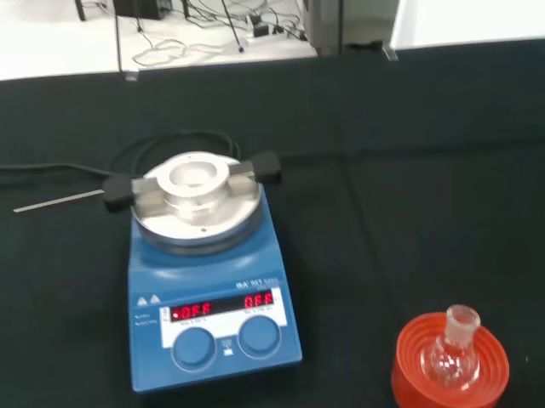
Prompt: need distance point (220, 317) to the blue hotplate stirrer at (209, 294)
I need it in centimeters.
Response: 2.7

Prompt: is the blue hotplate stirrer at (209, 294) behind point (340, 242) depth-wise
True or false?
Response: false

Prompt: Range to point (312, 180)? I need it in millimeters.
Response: 728

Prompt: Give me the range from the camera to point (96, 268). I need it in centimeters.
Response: 61.6

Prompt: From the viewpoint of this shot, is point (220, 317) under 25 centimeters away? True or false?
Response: false

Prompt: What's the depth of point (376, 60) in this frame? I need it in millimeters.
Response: 994

